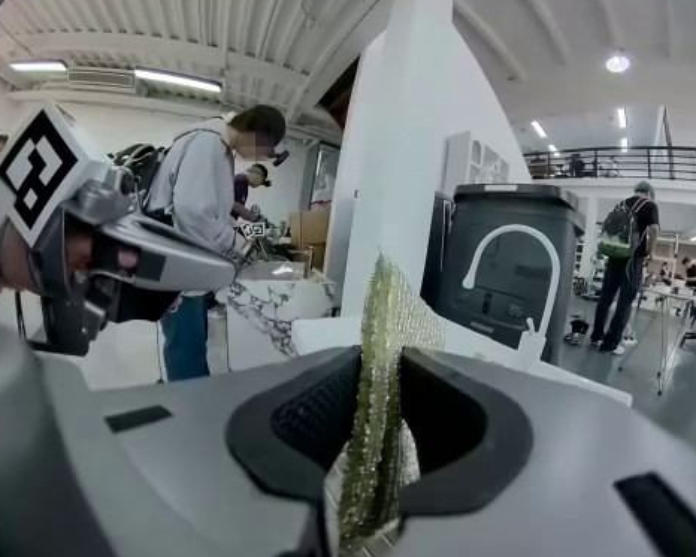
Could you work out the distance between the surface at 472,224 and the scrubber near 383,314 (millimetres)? 936 mm
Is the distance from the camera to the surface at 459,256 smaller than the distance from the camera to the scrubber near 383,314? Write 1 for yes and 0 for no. 0
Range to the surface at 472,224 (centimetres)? 85.0 cm
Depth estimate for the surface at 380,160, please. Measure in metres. 0.729 m
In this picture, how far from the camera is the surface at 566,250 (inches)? 23.0 in
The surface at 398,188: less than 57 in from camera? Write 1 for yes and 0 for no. 1
